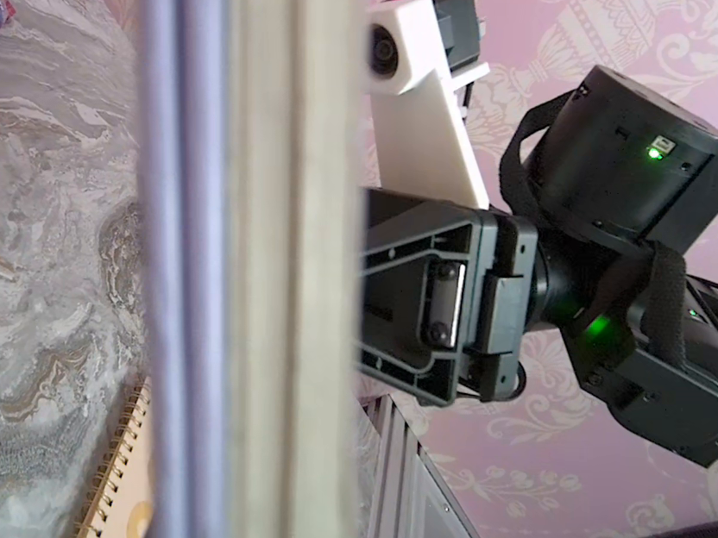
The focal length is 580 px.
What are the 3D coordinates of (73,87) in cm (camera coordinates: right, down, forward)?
(-25.2, -15.0, 46.2)

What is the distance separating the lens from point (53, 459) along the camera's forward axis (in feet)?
1.060

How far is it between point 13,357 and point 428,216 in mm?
258

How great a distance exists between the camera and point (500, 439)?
80.6cm

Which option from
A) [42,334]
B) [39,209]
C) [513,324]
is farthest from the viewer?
[39,209]

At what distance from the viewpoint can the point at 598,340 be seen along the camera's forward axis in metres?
0.303

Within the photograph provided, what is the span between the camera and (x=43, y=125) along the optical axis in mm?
411

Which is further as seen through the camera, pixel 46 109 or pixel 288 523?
pixel 46 109

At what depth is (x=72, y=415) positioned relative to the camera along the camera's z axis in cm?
34.6

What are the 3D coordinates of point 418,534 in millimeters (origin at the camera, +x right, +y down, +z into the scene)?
(55, 265, 707)

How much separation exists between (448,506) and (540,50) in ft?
1.722

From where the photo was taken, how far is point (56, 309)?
1.181ft

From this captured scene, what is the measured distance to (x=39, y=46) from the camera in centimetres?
44.1

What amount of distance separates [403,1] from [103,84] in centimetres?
39.3

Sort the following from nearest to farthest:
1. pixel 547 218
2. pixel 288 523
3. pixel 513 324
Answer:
1. pixel 288 523
2. pixel 513 324
3. pixel 547 218

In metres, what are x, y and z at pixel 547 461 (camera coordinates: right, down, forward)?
(0.214, 0.210, 0.809)

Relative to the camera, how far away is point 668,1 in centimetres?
59.1

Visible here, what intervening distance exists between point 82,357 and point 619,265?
311mm

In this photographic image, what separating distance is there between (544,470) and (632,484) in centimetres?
9.2

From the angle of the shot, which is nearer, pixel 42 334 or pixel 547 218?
pixel 547 218

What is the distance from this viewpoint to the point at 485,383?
237mm

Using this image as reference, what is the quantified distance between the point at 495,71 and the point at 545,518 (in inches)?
20.74
